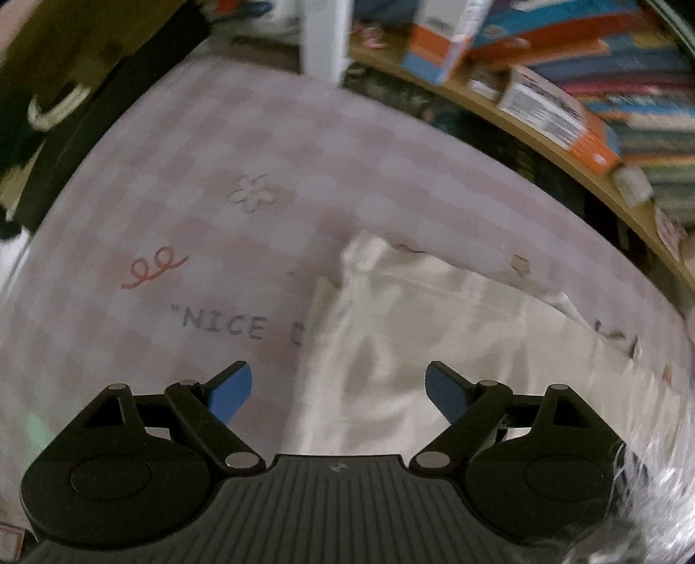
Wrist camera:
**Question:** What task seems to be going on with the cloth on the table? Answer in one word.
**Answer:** Folding

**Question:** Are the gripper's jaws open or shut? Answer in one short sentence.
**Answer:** The gripper's jaws are open.

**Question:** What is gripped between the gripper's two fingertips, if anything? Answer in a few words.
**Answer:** Nothing is gripped

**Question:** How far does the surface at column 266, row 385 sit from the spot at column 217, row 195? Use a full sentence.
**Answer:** The 3D distance between the spot at column 217, row 195 and the surface at column 266, row 385 comes to 0.151 m.

